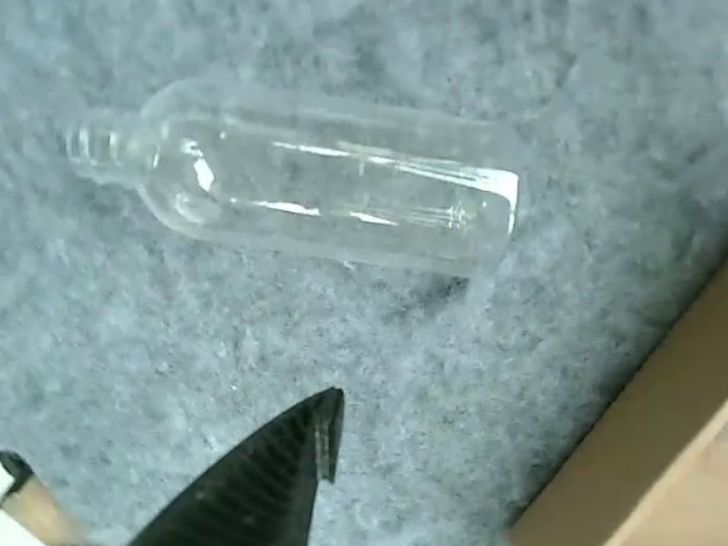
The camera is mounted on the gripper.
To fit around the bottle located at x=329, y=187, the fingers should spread two inches.
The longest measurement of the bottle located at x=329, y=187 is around five inches.
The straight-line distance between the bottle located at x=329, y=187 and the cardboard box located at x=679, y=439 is five inches.
